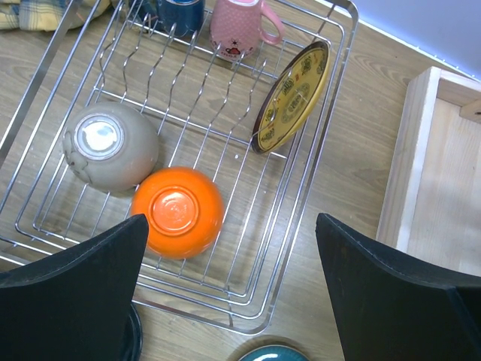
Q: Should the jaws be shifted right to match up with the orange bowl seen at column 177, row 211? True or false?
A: false
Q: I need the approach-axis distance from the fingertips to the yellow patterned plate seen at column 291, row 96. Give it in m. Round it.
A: 0.21 m
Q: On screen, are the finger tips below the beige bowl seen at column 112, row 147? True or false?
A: true
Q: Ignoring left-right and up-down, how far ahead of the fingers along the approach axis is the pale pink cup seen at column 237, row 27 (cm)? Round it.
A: 29 cm
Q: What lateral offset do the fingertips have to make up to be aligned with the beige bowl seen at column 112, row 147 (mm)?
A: left: 135 mm
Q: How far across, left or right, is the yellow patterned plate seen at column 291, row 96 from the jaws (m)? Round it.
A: right: 0.06 m
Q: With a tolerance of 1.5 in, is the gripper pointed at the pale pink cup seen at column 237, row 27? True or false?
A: true
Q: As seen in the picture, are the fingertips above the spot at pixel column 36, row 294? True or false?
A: true
